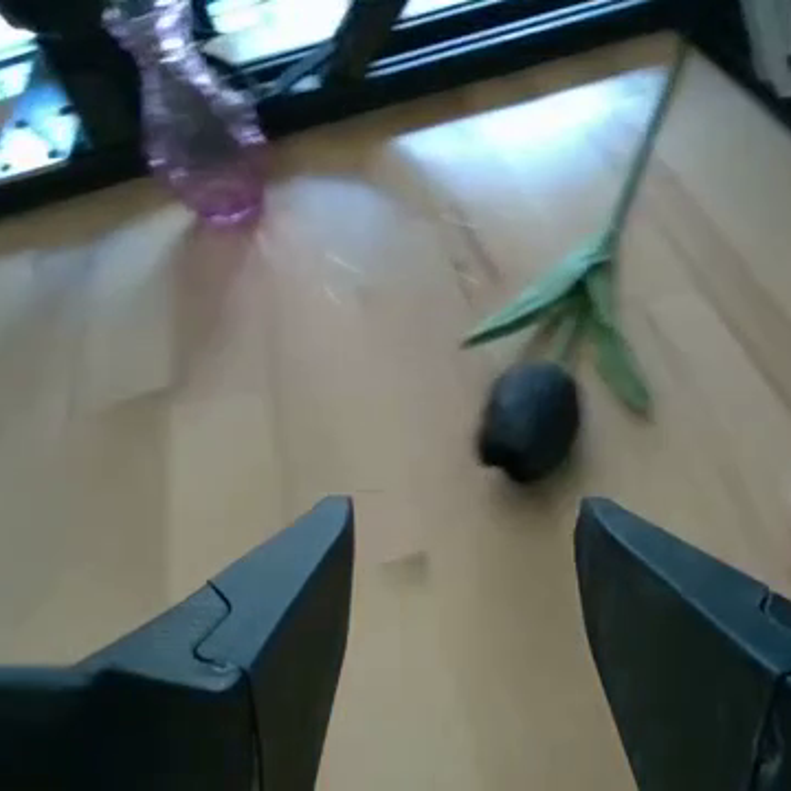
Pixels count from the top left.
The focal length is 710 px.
How far must the end effector move forward until its tips are level with the black flower at (x=532, y=418)? I need it in inches.
5.1 inches.

State whether the black flower at (x=532, y=418) appears left or right of the gripper.
Right.

